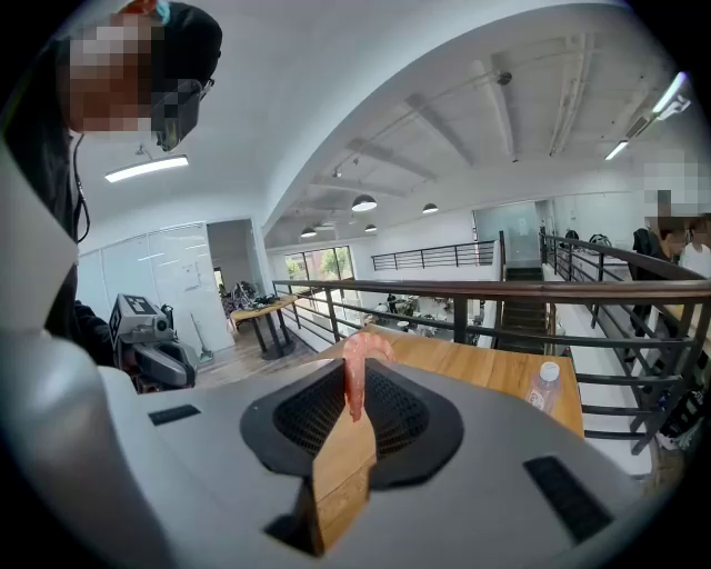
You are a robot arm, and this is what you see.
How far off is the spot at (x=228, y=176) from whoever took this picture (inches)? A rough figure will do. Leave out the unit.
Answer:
74
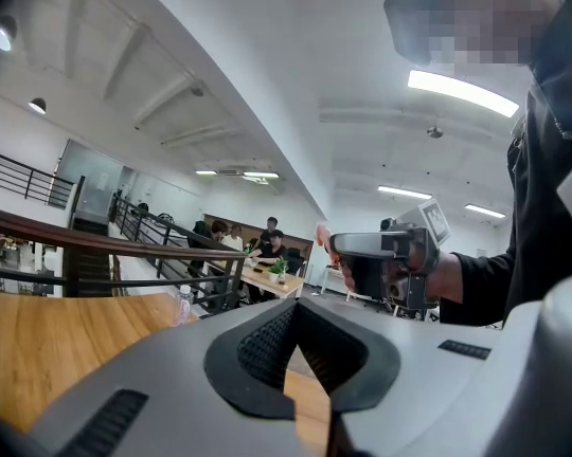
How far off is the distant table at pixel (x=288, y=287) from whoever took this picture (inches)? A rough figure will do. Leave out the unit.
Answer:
50
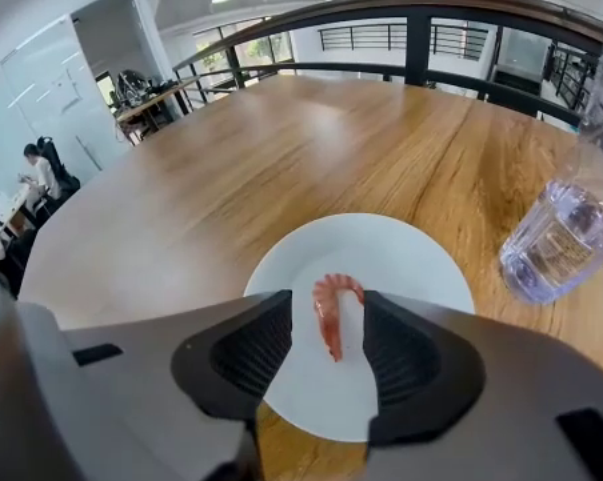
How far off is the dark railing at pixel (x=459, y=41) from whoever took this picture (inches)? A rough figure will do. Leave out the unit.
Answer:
81
